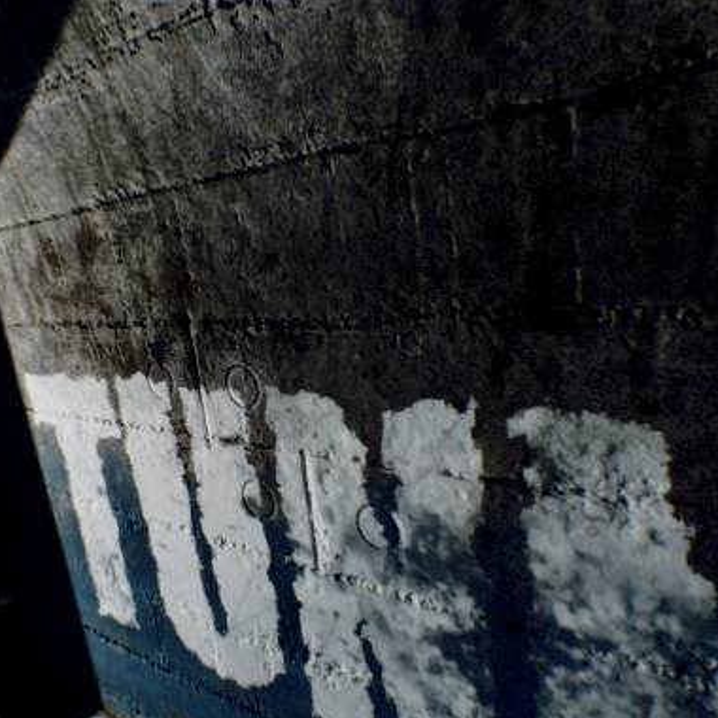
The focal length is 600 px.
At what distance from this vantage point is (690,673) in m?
1.15

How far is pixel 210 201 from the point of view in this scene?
142cm

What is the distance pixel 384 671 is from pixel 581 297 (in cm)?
105

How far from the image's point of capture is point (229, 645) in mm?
1866

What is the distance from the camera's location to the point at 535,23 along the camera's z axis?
3.24ft

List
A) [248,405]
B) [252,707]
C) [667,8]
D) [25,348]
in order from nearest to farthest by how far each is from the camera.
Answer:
[667,8] < [248,405] < [252,707] < [25,348]

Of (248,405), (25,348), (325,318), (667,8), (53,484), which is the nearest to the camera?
(667,8)

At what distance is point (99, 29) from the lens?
1326mm

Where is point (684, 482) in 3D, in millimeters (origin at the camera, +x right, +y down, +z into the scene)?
(523, 207, 1080)

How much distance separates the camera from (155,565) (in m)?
1.97

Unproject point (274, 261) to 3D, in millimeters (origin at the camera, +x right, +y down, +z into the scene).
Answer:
(-199, -221, 1385)

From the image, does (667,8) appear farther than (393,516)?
No

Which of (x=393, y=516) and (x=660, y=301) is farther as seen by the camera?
(x=393, y=516)

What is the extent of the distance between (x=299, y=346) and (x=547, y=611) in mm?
758

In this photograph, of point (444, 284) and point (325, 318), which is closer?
point (444, 284)

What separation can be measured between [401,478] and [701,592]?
0.56 metres

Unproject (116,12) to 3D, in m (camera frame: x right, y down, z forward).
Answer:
(-0.53, -0.75, 1.28)

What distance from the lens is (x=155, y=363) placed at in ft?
5.58

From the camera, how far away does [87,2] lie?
1.30m

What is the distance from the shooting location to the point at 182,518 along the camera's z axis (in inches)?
71.9

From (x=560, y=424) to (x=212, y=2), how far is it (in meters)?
1.04

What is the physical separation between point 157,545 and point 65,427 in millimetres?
559

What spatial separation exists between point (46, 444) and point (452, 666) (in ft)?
5.41
